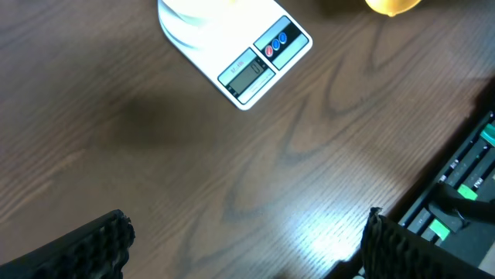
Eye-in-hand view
forward distance from the fingertips along the gripper's pointing direction to the scale at [246, 46] ... 31 cm.
TCP correction for the scale at [246, 46] ... Left by 0 cm, up by 3 cm.
